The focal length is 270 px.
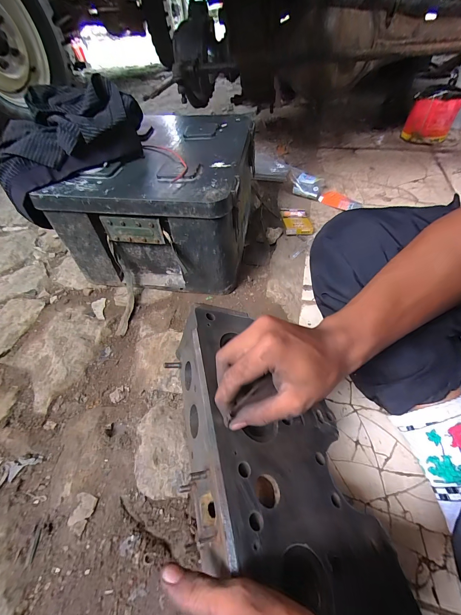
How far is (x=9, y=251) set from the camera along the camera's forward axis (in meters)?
0.72

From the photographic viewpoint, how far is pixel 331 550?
0.752ft

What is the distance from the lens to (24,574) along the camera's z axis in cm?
31.4

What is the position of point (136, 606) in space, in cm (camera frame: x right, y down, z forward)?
(-10.3, 32.7, 29.9)

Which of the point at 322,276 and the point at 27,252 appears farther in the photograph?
the point at 27,252

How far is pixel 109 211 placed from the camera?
0.46 meters

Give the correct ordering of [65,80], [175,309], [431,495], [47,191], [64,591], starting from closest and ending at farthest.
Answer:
[64,591], [431,495], [47,191], [175,309], [65,80]

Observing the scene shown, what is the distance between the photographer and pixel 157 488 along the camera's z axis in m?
0.35

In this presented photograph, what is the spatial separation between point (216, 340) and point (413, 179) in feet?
3.00

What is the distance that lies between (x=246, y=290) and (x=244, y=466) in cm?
40.4

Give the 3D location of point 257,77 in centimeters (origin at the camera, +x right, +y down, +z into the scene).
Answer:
(6.5, -55.9, 66.2)

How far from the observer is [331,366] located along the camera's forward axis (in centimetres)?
24.9

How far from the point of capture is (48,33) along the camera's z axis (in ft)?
3.66

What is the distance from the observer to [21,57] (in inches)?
40.90

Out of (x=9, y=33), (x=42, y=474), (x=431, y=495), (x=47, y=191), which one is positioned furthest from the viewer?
(x=9, y=33)

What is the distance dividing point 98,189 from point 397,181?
2.860 ft

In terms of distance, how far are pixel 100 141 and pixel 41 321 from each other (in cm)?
37.0

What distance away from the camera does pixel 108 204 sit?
17.65 inches

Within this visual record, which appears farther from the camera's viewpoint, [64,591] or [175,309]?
[175,309]

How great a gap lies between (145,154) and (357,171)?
2.373 ft

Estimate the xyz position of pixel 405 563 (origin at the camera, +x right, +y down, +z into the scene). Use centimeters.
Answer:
(20.0, 29.2, 31.0)

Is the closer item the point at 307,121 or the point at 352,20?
the point at 352,20

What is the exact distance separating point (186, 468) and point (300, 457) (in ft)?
0.53
